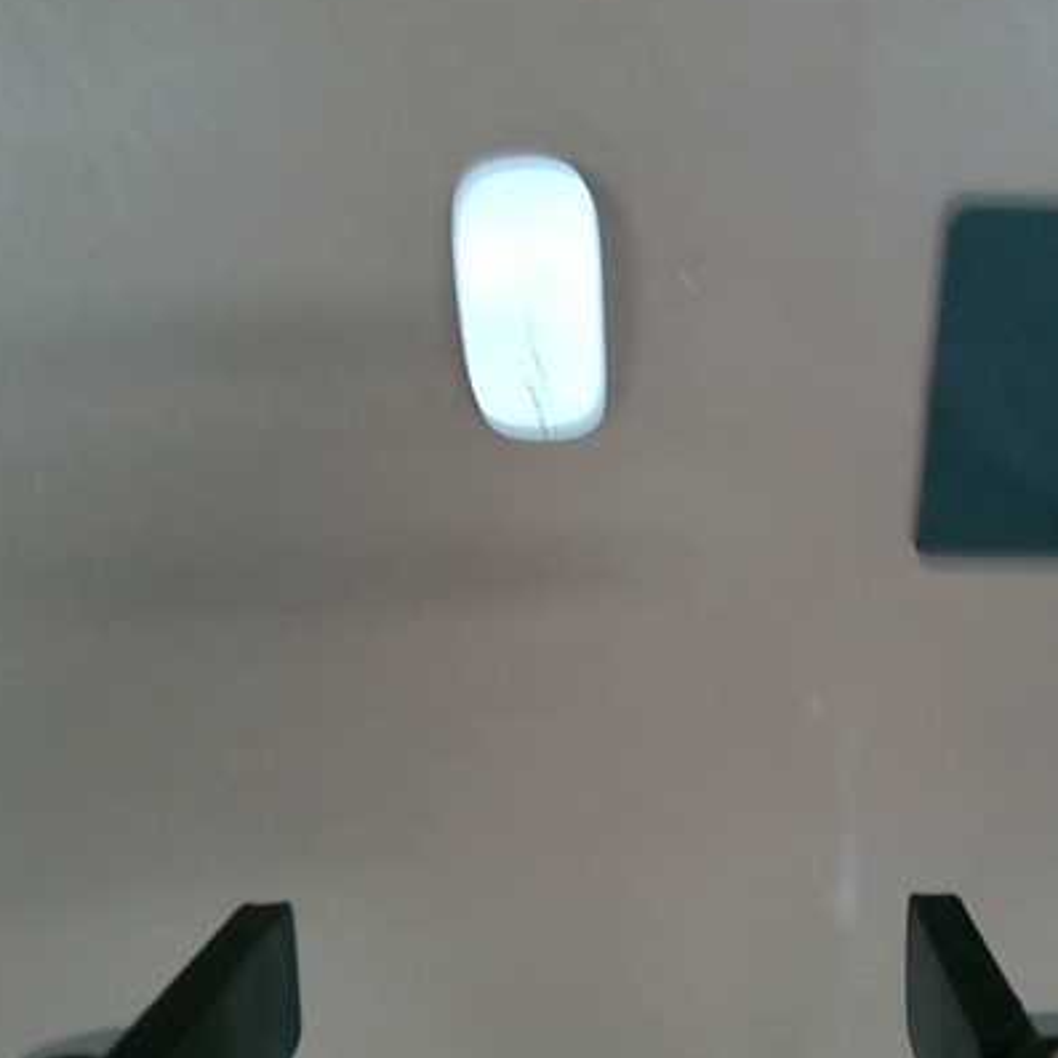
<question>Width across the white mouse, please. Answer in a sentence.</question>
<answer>To grasp the white mouse, the gripper must open about 61 mm.</answer>
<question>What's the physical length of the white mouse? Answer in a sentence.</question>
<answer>A ruler laid along the white mouse would read about 119 mm.</answer>
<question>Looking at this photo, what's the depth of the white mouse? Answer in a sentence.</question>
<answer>The scene depth at the white mouse is 421 mm.</answer>
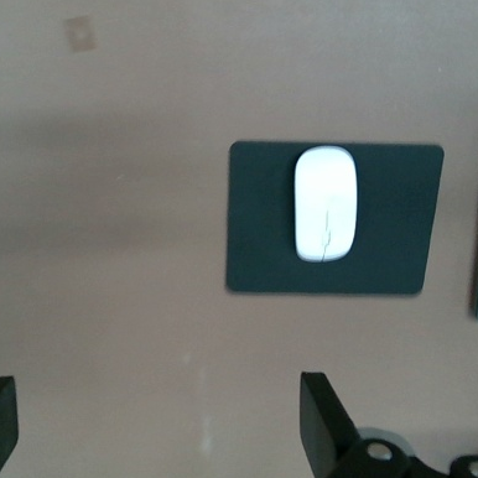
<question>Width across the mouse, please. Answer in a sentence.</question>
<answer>To grasp the mouse, the gripper must open about 60 mm.</answer>
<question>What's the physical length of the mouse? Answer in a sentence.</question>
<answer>A ruler laid along the mouse would read about 117 mm.</answer>
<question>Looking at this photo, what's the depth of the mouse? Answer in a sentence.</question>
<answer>The scene depth at the mouse is 457 mm.</answer>
